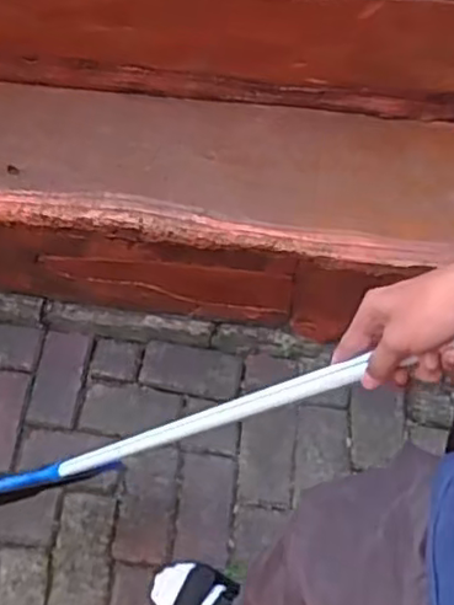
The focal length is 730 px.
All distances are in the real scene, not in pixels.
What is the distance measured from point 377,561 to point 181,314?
108.7 cm

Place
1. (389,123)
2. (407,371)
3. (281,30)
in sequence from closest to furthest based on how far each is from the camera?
(407,371), (281,30), (389,123)

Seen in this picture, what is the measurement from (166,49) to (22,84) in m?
0.353

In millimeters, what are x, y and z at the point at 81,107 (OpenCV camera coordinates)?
(-320, -430, 1549)

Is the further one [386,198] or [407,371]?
[386,198]

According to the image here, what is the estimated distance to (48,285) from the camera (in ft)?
5.367

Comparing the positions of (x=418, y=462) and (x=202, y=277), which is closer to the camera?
(x=418, y=462)

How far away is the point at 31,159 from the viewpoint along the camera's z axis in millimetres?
1479

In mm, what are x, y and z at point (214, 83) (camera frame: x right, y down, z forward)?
(-25, -473, 1527)

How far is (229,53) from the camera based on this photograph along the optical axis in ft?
4.755

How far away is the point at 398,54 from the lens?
1.397 metres

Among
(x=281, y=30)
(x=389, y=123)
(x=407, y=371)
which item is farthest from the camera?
(x=389, y=123)

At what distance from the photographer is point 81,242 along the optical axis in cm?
147.8

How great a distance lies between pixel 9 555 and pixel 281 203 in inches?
33.19

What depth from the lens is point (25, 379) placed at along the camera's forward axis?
1.605 m

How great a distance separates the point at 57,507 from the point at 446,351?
1121mm

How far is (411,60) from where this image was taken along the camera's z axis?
55.14 inches

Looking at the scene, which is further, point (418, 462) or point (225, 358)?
point (225, 358)

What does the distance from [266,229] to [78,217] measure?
14.54 inches

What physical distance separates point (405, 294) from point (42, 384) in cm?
118.7

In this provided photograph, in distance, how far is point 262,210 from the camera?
1440mm

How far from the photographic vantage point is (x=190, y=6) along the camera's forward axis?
53.05 inches

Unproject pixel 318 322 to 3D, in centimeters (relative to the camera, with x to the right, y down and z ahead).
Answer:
(18.7, 3.4, 159.2)
